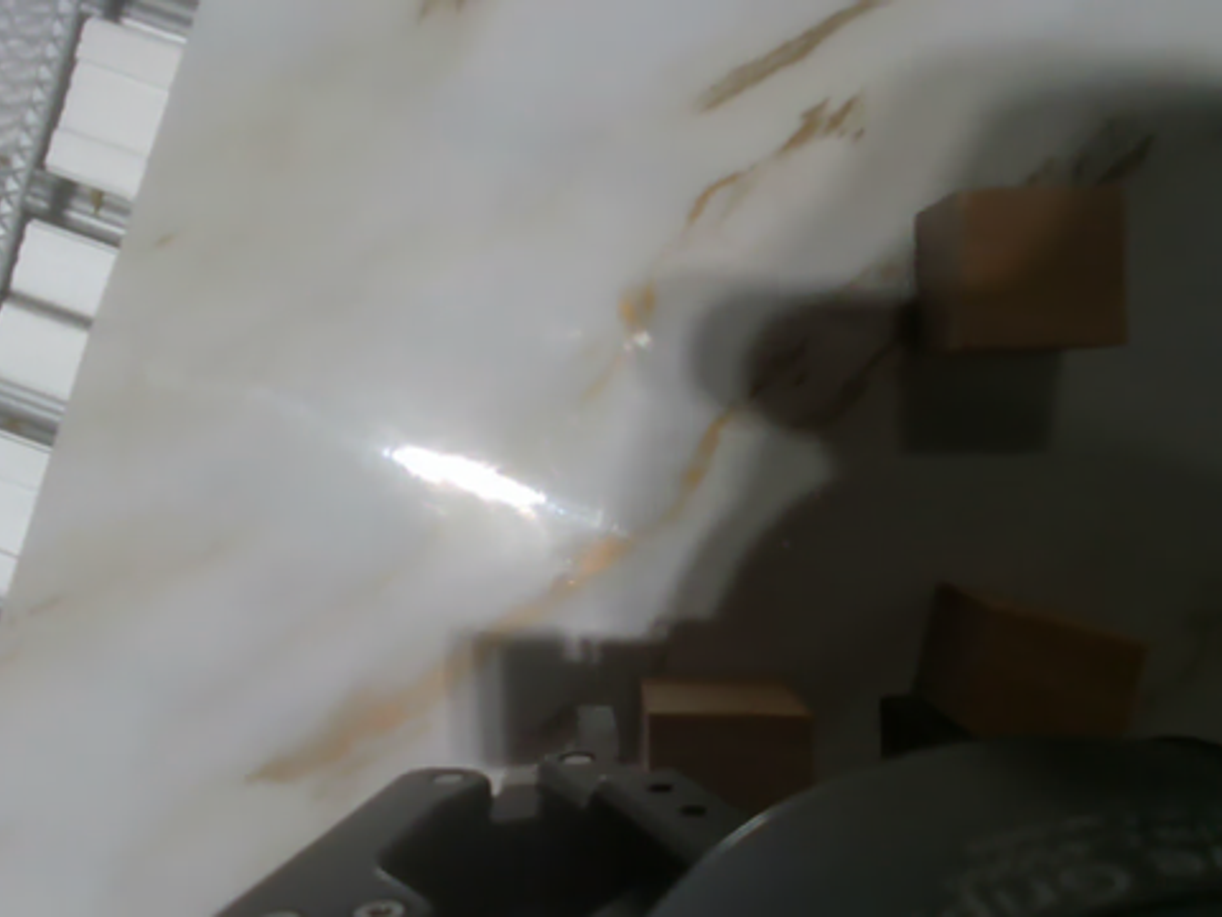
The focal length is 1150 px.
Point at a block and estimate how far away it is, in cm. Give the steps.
Pixel: (1019, 245)
Endpoints: (1019, 188), (1023, 349)
Apparent span = sqrt((1023 - 1019)^2 + (349 - 188)^2) = 161 px
Real span: about 2.9 cm
Distance = focal length * real span / apparent span = 1150 * 2.9 / 161 = 20.7 cm
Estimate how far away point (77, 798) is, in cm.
25.1
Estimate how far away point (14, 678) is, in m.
0.250
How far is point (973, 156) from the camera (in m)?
0.240
